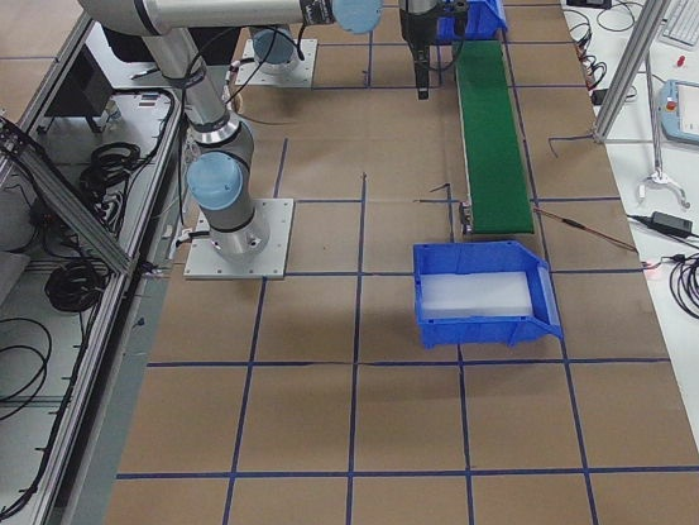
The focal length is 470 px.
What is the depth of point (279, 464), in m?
0.956
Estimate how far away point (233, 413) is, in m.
1.007
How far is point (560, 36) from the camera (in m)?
1.686
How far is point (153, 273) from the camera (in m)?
2.138
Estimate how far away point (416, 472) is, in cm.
94.7
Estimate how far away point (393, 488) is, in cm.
93.3
